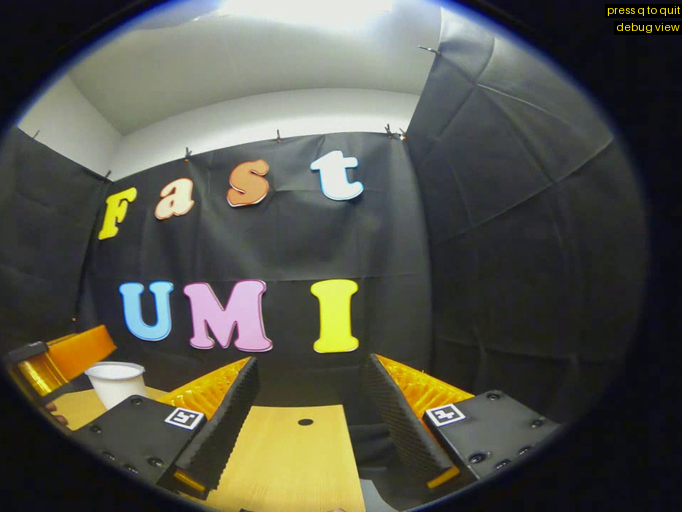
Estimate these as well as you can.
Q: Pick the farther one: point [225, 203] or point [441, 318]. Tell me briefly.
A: The farther one is point [225, 203].
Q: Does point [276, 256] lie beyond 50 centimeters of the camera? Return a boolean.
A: true
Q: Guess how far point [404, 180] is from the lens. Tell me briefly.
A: I'd estimate 96.3 centimeters.
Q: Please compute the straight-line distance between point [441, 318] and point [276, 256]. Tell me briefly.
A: approx 69.4 centimeters
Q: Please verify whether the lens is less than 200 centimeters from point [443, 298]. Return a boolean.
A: true
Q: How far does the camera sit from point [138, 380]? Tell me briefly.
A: Looks like 44.6 centimeters.
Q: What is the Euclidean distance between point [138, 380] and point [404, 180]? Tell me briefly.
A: About 143.5 centimeters, straight-line.
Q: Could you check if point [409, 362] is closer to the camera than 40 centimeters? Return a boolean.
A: false
